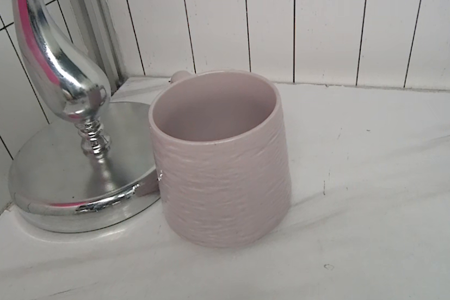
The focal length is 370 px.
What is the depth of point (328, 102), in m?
0.382
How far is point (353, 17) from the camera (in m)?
0.415
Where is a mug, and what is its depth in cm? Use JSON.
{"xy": [243, 152], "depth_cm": 21.8}
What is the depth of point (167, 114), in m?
0.252
